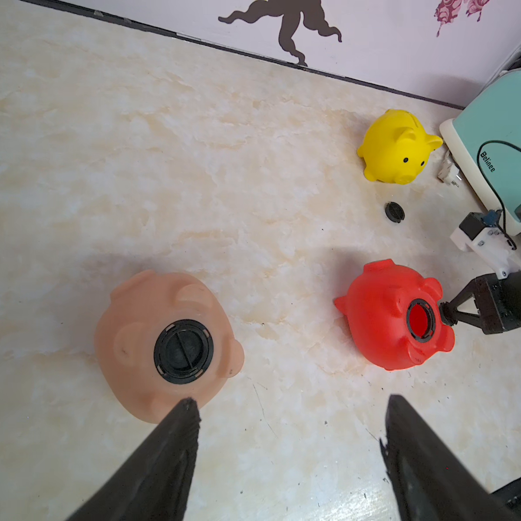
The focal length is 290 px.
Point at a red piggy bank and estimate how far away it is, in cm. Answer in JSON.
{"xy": [388, 306], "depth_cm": 30.8}
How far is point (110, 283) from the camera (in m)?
0.309
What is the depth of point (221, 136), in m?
0.446
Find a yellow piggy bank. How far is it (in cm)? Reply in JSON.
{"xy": [397, 147], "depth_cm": 45.6}
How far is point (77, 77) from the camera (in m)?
0.397
